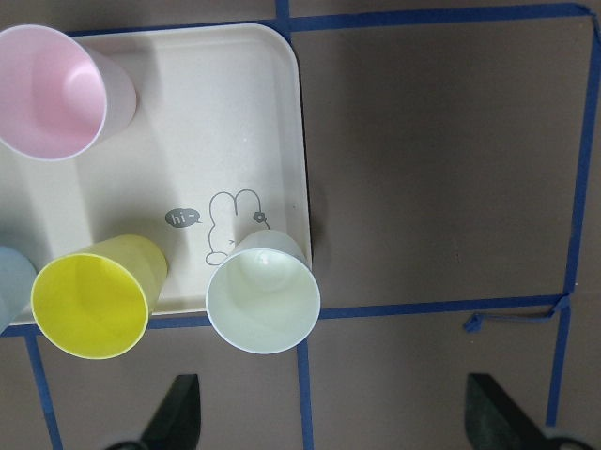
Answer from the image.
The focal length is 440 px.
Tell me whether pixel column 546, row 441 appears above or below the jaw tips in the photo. Below
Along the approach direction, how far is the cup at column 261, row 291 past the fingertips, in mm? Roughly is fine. 215 millimetres
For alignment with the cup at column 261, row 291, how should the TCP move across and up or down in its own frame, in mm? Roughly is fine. Left by 50 millimetres; down by 23 millimetres
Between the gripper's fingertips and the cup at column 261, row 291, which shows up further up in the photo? The cup at column 261, row 291
